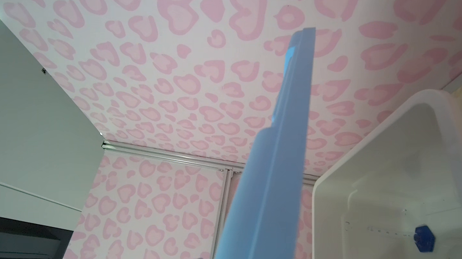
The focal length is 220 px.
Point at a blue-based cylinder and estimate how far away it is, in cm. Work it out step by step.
Location: (423, 239)
Opposite edges: (424, 225), (424, 252)
Apparent size = 252 - 225 = 27 px
Actual size ≈ 4.4 cm
Depth = focal length * actual size / apparent size = 220 * 4.4 / 27 = 35.9 cm
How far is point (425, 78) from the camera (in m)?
0.401
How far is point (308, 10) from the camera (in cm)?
34.5
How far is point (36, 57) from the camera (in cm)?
58.7
